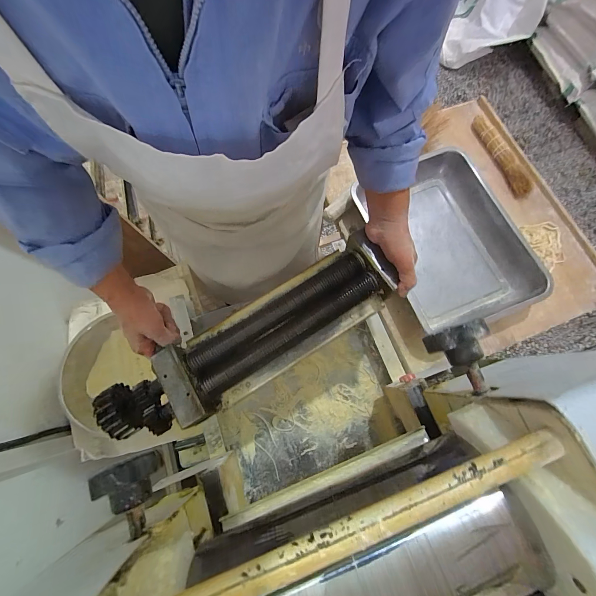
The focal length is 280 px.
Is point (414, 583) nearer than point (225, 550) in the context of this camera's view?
Yes

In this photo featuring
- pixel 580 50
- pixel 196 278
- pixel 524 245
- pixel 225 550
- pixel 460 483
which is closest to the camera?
pixel 460 483

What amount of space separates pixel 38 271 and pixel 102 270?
477 millimetres

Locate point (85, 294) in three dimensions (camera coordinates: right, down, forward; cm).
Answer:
(-57.0, -0.8, 75.9)

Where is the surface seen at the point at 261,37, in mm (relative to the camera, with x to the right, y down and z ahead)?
(-21, -148, 161)

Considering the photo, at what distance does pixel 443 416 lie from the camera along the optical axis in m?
0.354

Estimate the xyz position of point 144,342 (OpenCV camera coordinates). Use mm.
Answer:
(-215, 63, 398)

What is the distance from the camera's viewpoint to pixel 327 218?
2.131 ft

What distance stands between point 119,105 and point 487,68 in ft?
7.210

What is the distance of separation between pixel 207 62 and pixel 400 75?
166 mm

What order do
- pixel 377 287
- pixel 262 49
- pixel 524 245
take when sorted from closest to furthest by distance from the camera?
pixel 262 49
pixel 377 287
pixel 524 245

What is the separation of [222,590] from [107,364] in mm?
650

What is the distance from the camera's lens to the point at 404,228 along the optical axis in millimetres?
397

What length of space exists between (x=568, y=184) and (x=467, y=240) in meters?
1.322

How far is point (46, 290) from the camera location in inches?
26.59

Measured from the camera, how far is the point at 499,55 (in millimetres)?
1575

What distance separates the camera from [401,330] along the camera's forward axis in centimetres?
61.0

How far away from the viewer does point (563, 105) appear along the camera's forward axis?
1451 millimetres

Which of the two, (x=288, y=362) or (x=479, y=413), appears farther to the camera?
(x=288, y=362)

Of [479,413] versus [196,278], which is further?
[196,278]

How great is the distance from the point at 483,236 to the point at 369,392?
444mm

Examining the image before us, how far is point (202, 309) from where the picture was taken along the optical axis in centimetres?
73.4

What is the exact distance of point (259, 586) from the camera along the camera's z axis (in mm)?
170
